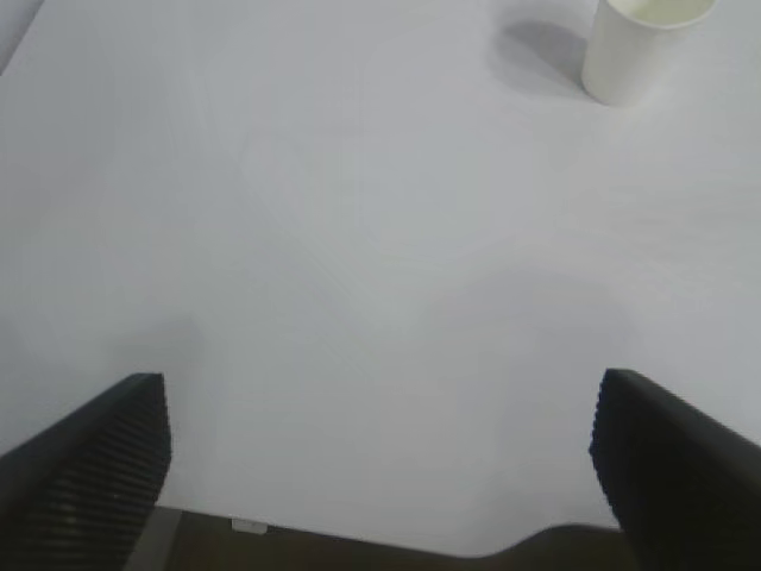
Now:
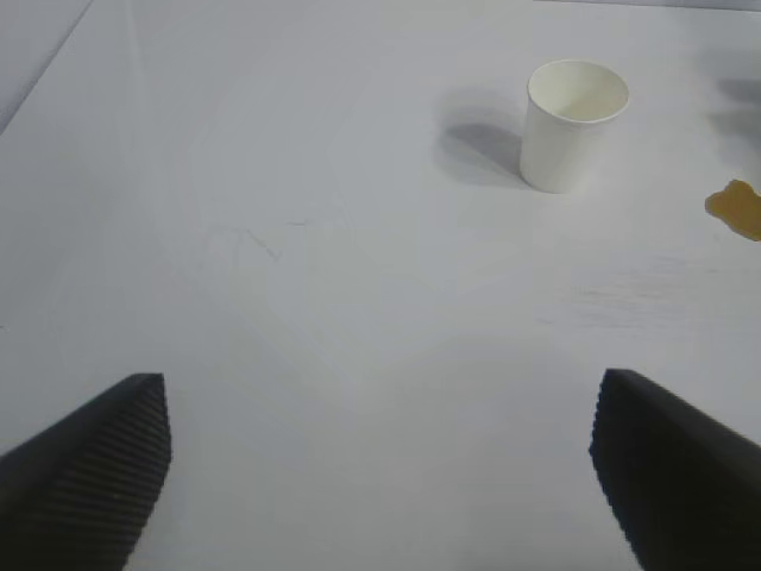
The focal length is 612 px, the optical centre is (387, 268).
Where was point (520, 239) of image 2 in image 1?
[575, 156]
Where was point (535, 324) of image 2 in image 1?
[583, 248]
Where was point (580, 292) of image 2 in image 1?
[635, 216]
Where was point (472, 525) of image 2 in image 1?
[501, 446]
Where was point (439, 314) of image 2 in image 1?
[482, 233]
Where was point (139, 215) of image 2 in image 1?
[178, 113]
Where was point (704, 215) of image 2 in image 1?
out of view
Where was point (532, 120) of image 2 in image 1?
[601, 23]
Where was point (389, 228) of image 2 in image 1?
[435, 139]
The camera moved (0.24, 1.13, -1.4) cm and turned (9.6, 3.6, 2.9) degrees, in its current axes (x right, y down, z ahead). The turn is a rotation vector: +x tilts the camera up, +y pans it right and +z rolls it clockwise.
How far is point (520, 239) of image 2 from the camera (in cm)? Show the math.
Match in image 1: (575, 156)
Lens distortion: small
With the camera's turn undone = (575, 156) rotated by (-9.6, -3.6, -2.9) degrees = (528, 253)
Parallax in y = 253 - 239 = 14 px
Pixels from centre = 253 - 268 = -15 px
Depth = (focal length * move down - pixels from centre * move ahead) / parallax = (612 * 1.13 - (-15) * (-1.4)) / 14 = (691.56 - 21) / 14 = 670.56 / 14 = 47.9 cm
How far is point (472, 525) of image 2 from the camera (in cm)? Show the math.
Match in image 1: (501, 446)
Lens distortion: small
With the camera's turn undone = (501, 446) rotated by (-9.6, -3.6, -2.9) degrees = (480, 556)
Parallax in y = 556 - 525 = 31 px
Pixels from centre = 556 - 268 = 288 px
Depth = (focal length * move down - pixels from centre * move ahead) / parallax = (612 * 1.13 - 288 * (-1.4)) / 31 = (691.56 - (-403.2)) / 31 = 1094.76 / 31 = 35.3 cm
